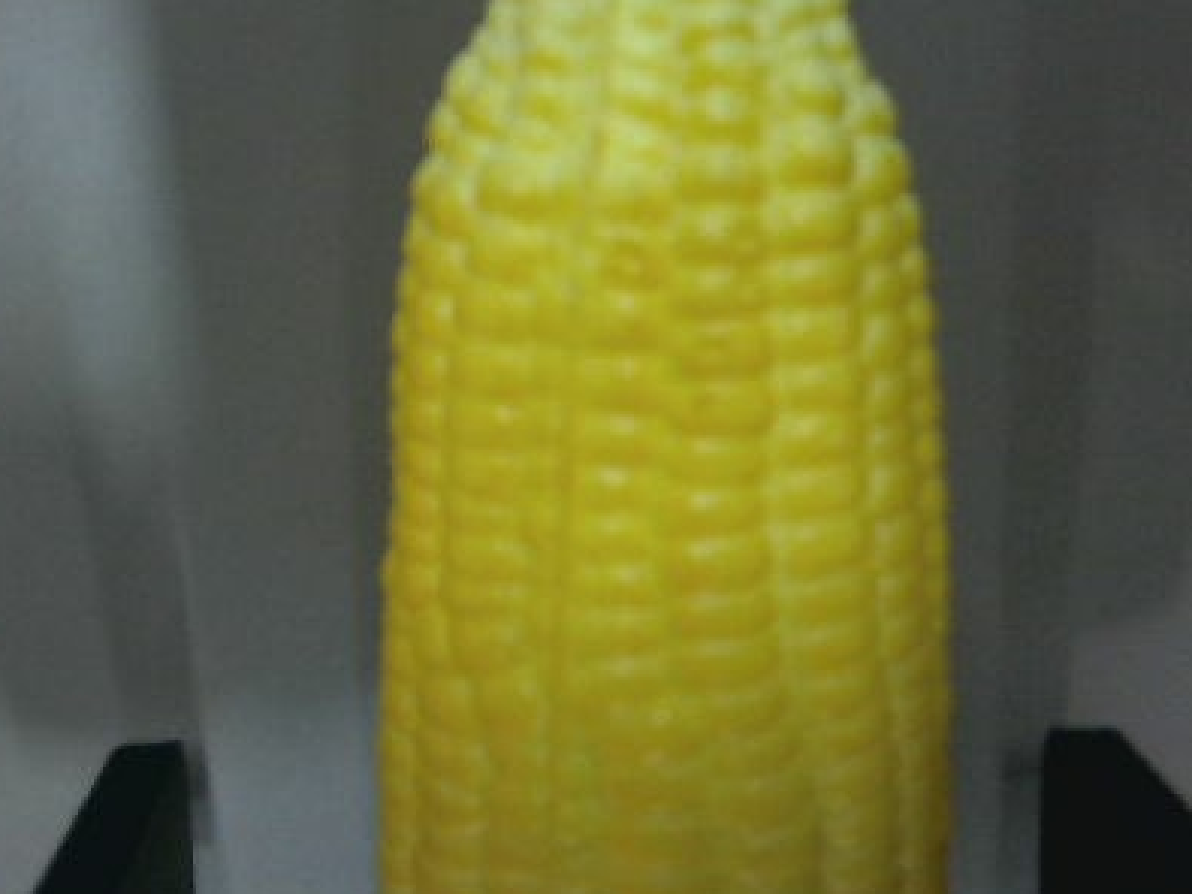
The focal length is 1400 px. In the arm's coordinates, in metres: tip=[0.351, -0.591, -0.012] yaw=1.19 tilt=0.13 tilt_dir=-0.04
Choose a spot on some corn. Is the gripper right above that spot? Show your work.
Corn: at (665, 699)
Spot straight below the gripper: (602, 753)
Offset right in the picture ≈ -0.001 m
Offset up in the picture ≈ 0.035 m
Picture right, in the arm's axes = (cos(yaw), sin(yaw)) = (cos(1.19), sin(1.19)) = (0.372, 0.928)
Picture up, in the arm's axes = (-sin(yaw), cos(yaw)) = (-0.928, 0.372)
Move = offset right × picture right + offset up × picture up = -0.001 × (0.372, 0.928) + 0.035 × (-0.928, 0.372) = (-0.033, 0.012) m
Target = tip + move = (0.351, -0.591) + (-0.033, 0.012) = (0.318, -0.579) m
Length of the move = √((-0.033)² + 0.012²) = 0.035 m
Lined up (within 0.02 m)? 0.035 ≥ 0.02, so no
